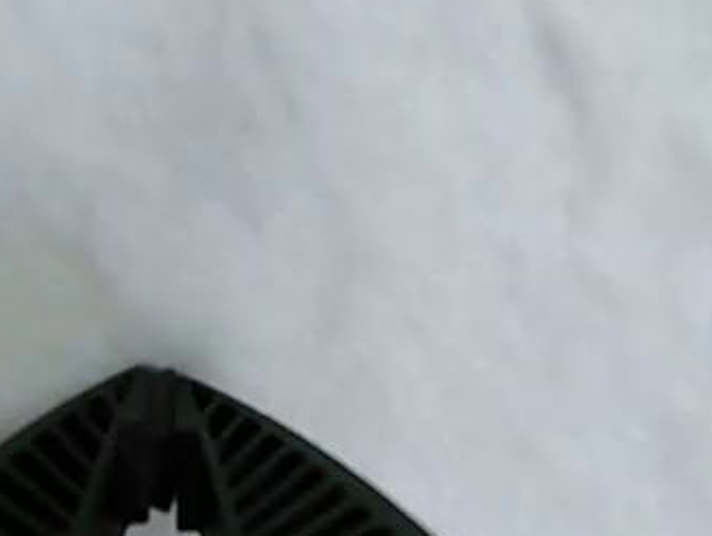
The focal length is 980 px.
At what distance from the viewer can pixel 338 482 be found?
0.10m

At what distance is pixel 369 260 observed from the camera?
0.393ft

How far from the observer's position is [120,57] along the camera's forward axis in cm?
11.1

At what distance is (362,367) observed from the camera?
0.12 meters

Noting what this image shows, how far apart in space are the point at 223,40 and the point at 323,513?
53mm

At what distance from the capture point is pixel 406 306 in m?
0.12

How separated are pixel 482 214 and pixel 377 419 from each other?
0.094 ft

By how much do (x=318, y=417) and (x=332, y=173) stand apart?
31mm

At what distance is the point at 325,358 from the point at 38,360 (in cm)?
3.6

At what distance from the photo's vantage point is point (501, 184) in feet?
0.39

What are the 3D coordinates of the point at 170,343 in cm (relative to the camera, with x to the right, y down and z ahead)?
(-2.3, 0.9, 12.0)

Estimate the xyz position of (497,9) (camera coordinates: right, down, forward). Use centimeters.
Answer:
(1.6, -2.9, 11.4)

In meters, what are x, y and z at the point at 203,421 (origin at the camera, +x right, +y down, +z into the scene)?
(-0.017, 0.017, 0.110)

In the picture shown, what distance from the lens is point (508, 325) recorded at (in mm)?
123

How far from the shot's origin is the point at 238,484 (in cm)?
10.1

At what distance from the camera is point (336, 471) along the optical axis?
10.3 centimetres

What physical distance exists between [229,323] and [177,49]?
0.110 ft
